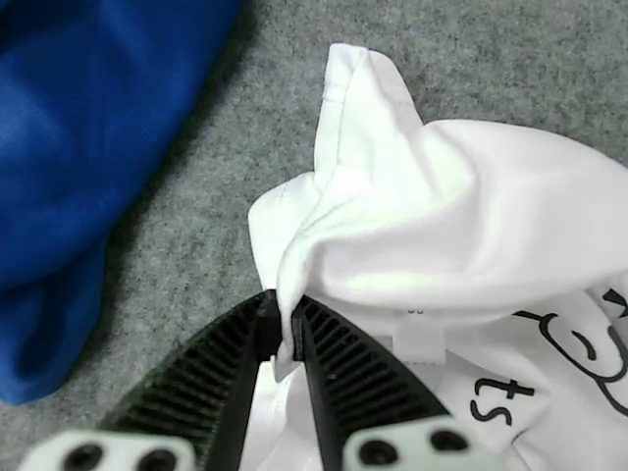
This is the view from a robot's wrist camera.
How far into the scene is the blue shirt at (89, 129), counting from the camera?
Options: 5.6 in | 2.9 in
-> 5.6 in
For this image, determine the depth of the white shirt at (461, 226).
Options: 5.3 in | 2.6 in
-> 5.3 in
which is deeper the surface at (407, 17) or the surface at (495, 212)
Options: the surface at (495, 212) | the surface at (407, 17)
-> the surface at (407, 17)
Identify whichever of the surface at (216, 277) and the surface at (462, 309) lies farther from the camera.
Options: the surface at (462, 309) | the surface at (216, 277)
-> the surface at (216, 277)
